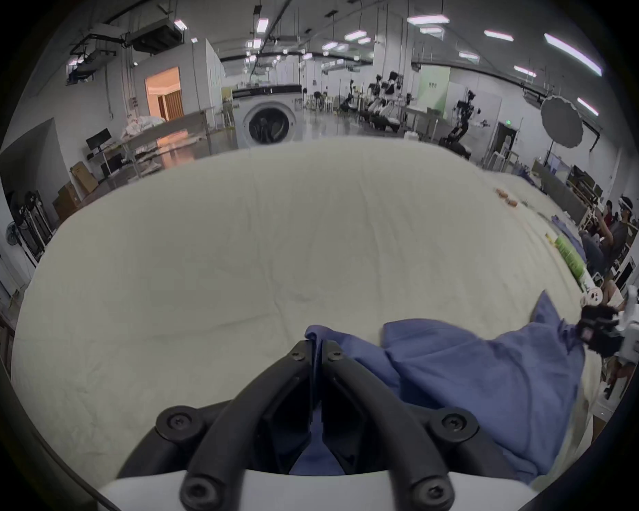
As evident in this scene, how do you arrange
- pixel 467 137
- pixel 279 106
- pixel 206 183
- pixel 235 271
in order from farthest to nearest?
1. pixel 467 137
2. pixel 279 106
3. pixel 206 183
4. pixel 235 271

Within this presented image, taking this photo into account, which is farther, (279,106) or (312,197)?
(279,106)

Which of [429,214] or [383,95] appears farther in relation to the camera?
[383,95]

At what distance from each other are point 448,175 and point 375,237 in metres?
0.46

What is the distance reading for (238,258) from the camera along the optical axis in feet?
0.76

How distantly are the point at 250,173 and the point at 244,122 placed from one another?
1342mm

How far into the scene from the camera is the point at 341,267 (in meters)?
0.23

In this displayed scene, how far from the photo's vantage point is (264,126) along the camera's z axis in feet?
4.80

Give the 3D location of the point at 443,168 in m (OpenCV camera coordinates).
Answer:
(0.430, -0.302, 0.541)

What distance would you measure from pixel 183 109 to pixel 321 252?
6.88 m

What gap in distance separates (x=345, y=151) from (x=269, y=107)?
4.148ft

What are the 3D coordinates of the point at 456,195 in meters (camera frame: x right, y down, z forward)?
(0.344, -0.150, 0.395)

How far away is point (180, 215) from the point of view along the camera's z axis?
0.971 feet

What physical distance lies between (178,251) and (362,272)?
10.19 inches

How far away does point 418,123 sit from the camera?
439.6 cm

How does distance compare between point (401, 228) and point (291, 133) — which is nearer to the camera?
point (401, 228)

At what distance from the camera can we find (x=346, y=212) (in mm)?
306

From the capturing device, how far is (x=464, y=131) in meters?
2.63

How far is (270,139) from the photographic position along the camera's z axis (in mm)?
1550

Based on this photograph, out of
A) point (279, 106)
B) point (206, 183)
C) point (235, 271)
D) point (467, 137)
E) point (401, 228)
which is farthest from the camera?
point (467, 137)

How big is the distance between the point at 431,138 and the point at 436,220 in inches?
215.58

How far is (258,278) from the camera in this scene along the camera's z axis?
0.22m

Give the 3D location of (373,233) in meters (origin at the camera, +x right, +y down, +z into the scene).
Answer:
(0.078, -0.031, 0.272)
